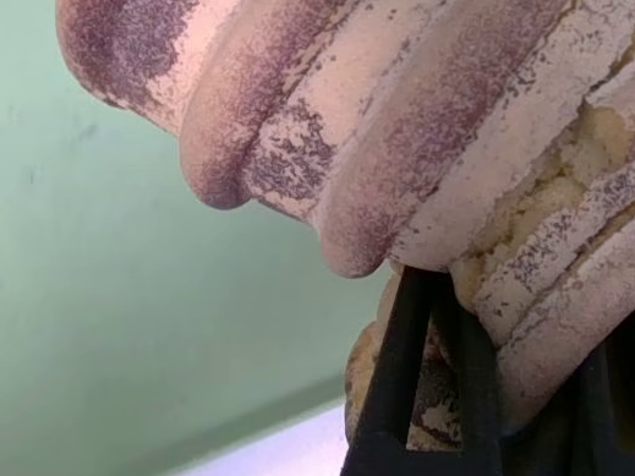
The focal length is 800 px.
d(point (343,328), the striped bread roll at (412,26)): 19.3 cm
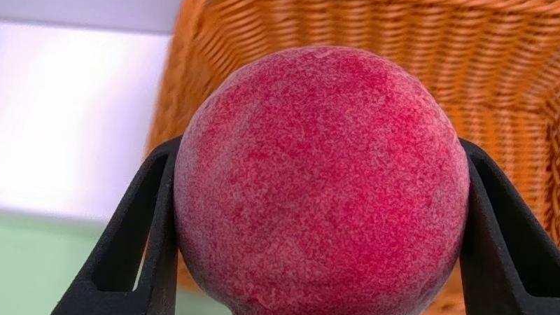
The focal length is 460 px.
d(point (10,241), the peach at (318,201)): 31.9 cm
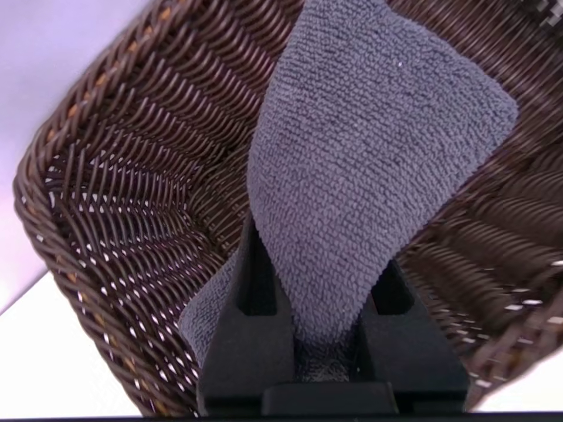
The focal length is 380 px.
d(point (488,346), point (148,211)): 18.6 cm
